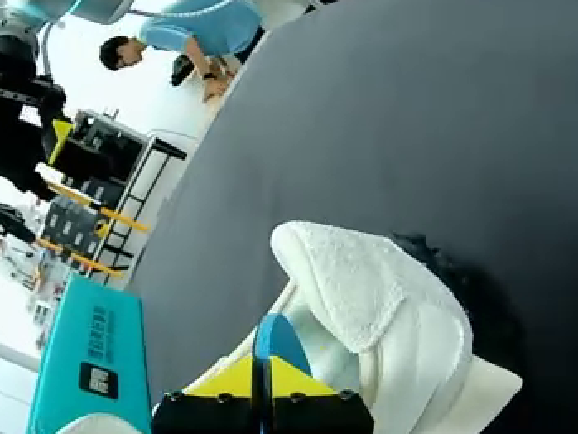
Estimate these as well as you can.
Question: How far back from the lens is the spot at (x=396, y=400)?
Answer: about 0.089 m

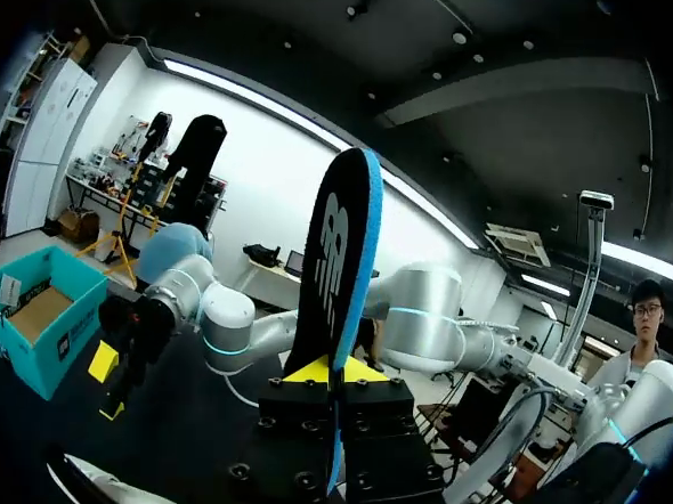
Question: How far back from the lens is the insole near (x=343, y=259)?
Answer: about 0.104 m

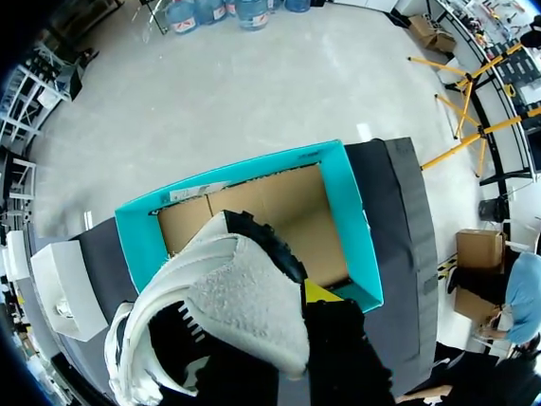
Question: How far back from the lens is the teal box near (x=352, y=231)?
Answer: about 0.326 m

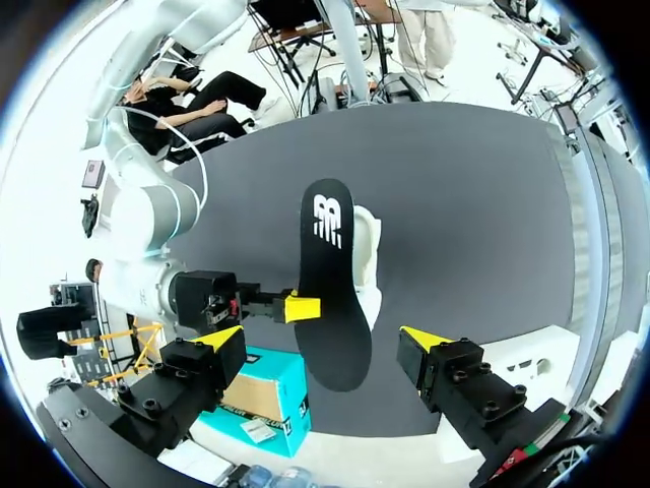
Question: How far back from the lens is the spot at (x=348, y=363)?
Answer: about 0.232 m

